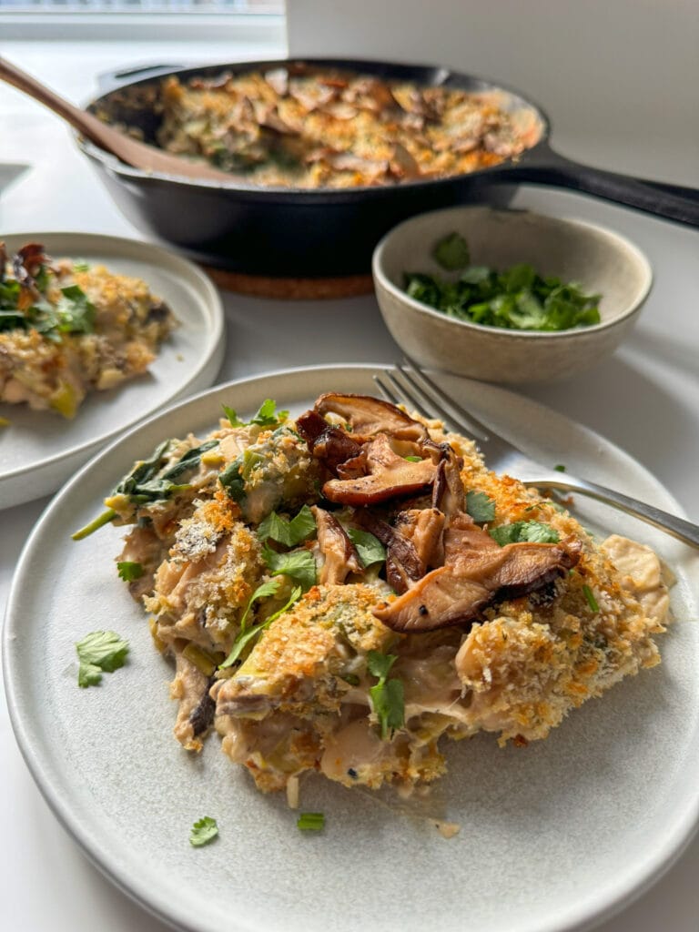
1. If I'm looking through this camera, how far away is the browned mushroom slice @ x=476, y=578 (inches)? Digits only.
14
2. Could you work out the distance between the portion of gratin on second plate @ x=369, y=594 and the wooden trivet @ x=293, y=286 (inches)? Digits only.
9
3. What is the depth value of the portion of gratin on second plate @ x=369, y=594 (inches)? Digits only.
14
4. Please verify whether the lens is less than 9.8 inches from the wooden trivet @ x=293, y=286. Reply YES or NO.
NO
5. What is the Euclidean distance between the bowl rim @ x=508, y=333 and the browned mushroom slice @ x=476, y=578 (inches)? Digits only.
5
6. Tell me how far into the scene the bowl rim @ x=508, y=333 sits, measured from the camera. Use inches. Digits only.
17
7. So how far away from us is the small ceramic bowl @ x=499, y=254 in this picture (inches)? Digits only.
21
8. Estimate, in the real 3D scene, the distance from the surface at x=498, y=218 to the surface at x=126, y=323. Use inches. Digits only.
7
